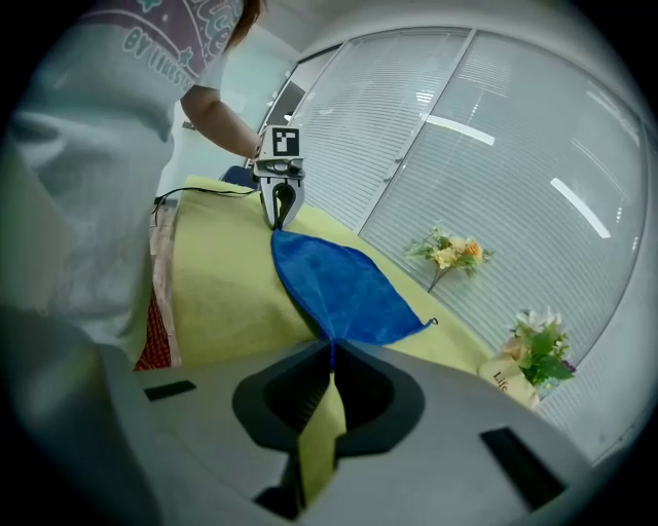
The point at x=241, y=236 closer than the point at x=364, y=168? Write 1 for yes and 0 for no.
1

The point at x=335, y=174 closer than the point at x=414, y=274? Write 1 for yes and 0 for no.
0

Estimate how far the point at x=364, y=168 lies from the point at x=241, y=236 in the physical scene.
I get 659 millimeters.

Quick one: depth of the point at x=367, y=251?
I'd say 530 millimeters.

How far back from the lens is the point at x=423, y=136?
Maybe 478 millimeters.

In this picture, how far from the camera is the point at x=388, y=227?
I'd say 607 millimeters.

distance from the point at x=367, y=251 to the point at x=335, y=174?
502 millimeters or so.

